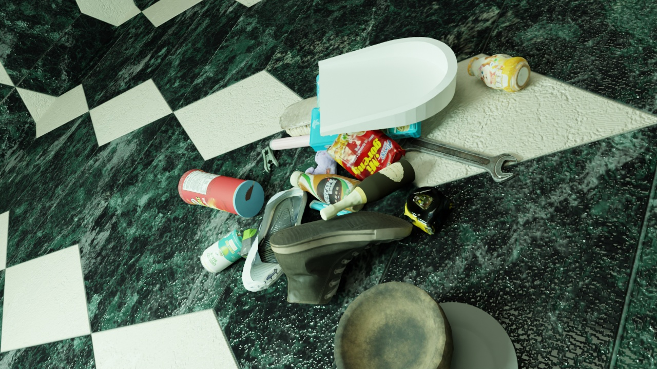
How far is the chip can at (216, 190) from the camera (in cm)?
107.5
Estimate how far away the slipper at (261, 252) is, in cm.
90.3
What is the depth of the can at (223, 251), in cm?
96.9
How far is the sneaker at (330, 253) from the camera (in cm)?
78.6
